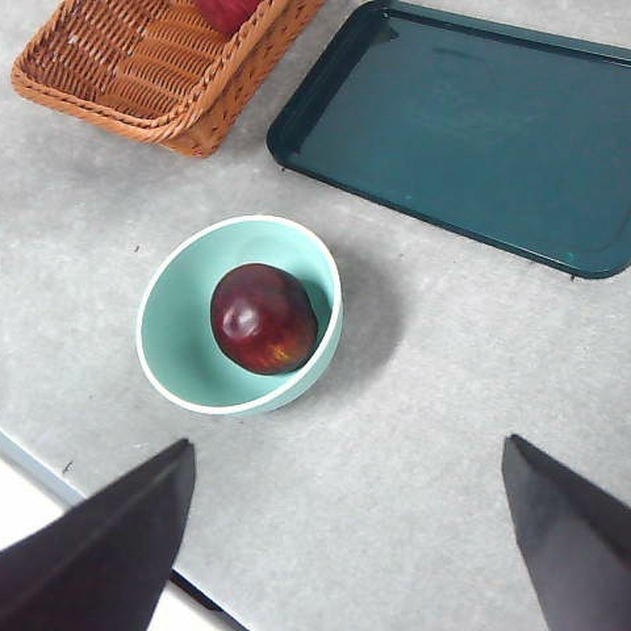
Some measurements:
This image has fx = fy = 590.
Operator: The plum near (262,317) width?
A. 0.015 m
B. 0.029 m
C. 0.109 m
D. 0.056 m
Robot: D
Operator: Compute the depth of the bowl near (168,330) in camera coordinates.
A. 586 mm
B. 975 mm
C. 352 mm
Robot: C
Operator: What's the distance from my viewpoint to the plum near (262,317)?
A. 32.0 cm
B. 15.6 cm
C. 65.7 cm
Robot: A
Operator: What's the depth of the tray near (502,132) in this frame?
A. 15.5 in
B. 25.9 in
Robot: A
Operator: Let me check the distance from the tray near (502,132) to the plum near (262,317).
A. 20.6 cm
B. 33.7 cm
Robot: A
